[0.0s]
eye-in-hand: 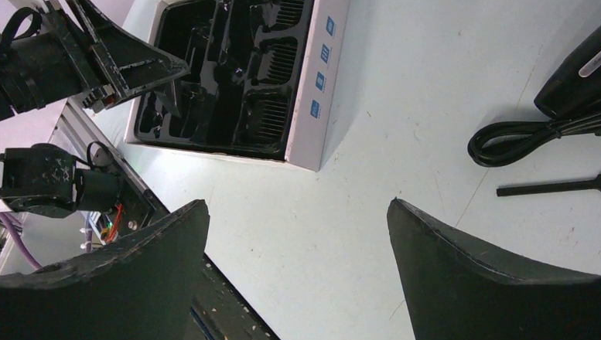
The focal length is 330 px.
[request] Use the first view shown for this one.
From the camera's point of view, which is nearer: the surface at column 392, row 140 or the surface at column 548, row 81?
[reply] That's the surface at column 548, row 81.
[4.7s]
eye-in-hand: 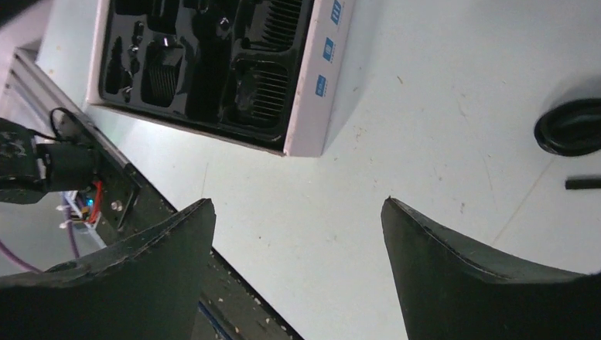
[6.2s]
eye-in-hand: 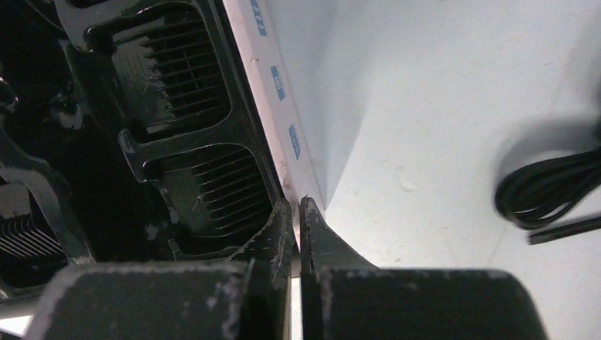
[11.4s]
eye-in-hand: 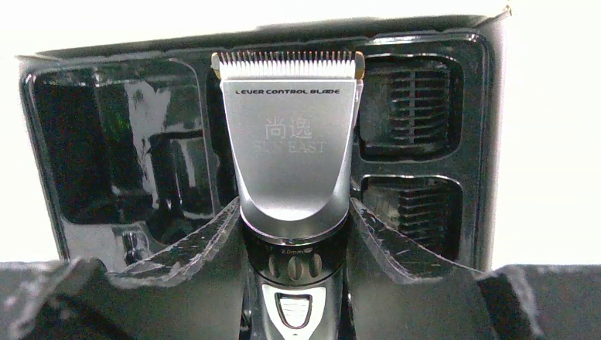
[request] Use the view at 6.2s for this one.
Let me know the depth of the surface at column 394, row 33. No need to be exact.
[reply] 169 millimeters from the camera.
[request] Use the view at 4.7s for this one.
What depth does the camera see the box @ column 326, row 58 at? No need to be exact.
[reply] Maybe 261 millimeters.
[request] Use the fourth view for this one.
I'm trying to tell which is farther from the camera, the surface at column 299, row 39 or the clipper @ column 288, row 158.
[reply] The surface at column 299, row 39, it's more distant.
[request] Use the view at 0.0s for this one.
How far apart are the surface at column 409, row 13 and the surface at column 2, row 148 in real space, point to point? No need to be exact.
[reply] About 791 millimeters.
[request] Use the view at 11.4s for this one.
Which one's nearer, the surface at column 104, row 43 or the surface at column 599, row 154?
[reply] Pretty sure it's the surface at column 104, row 43.
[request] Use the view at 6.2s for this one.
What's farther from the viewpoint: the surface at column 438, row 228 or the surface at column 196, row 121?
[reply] The surface at column 438, row 228 is further.
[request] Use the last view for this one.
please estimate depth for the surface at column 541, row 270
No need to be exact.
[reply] I'd estimate 65 millimeters.
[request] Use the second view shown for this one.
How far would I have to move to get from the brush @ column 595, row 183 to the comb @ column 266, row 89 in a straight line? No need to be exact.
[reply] About 236 millimeters apart.
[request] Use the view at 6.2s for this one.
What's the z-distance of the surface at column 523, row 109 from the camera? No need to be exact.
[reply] Somewhere near 173 millimeters.
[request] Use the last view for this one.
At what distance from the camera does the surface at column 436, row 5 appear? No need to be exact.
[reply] Close to 146 millimeters.
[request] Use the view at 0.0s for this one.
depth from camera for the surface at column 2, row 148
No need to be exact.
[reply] Roughly 660 millimeters.
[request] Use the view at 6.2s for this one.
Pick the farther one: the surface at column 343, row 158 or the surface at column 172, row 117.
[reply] Probably the surface at column 343, row 158.
